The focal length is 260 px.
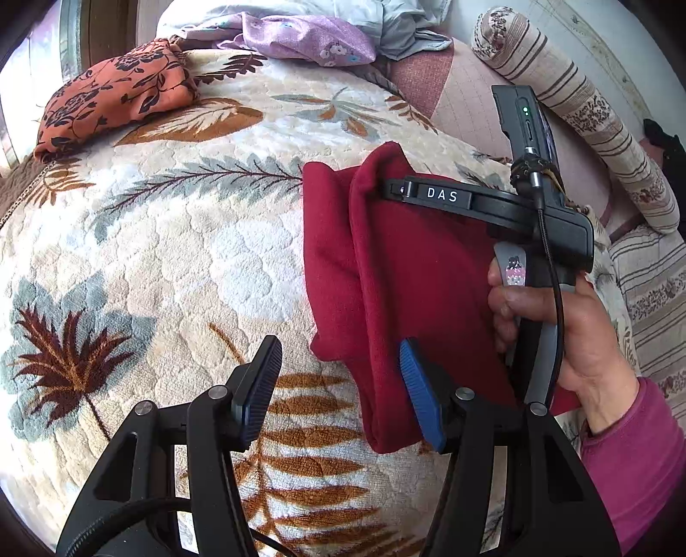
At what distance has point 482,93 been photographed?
1.206ft

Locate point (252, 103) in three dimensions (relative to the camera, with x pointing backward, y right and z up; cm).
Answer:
(-27.0, -11.2, 22.8)

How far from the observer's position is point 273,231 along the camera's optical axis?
0.19 meters

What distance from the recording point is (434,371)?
9.1cm

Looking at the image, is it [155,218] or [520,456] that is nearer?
[520,456]

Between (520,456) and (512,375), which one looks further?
(512,375)

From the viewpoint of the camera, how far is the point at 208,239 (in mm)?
166

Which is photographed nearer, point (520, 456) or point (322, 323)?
point (520, 456)

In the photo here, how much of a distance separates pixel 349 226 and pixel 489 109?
484mm

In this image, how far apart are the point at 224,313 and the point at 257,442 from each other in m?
0.08

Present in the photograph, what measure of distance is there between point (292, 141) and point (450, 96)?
36.8 cm

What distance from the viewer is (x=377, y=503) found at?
0.367ft

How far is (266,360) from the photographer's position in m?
0.10

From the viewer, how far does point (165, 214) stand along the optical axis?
164 mm

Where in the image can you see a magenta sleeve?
[634, 454]

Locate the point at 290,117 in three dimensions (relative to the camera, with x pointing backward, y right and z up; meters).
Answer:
(-0.270, -0.059, 0.195)

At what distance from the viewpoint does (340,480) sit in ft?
0.38

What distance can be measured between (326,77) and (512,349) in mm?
445
